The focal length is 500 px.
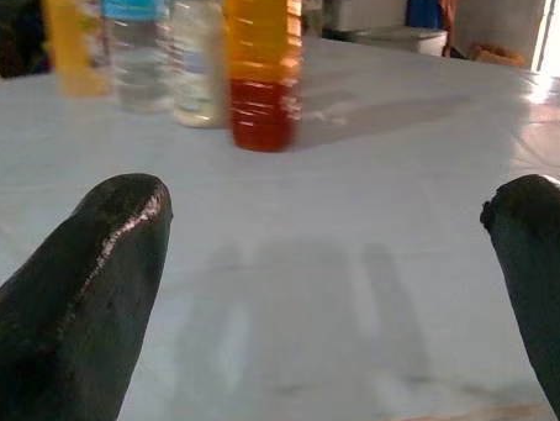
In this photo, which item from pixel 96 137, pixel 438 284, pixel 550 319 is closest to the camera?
pixel 550 319

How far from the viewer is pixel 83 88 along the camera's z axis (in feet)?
1.794

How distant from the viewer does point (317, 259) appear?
0.856 feet

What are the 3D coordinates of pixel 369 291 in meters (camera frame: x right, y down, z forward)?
(0.042, 0.038, 0.238)

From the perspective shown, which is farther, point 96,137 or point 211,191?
point 96,137

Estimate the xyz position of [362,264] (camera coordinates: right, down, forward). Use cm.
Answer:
(4.2, 2.7, 25.8)

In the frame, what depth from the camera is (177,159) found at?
386 millimetres

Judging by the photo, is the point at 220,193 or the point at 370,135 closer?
the point at 220,193

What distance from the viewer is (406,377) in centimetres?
19.4

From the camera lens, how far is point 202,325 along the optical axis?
0.217 meters

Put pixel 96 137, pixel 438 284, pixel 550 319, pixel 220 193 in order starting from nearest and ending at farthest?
1. pixel 550 319
2. pixel 438 284
3. pixel 220 193
4. pixel 96 137

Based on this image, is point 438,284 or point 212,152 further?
point 212,152

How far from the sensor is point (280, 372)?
7.68 inches

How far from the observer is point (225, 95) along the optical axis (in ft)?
1.473

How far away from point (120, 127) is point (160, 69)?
0.250ft

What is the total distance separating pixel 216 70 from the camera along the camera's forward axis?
0.436 meters

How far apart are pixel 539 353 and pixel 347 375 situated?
117 millimetres

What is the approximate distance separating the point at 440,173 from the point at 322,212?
0.113 metres

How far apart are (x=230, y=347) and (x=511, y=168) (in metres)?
0.275

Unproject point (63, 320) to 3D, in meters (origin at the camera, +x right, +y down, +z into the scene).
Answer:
(-0.026, 0.013, 0.062)

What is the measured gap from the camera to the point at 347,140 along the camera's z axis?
1.399 feet

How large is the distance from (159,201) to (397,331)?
151mm
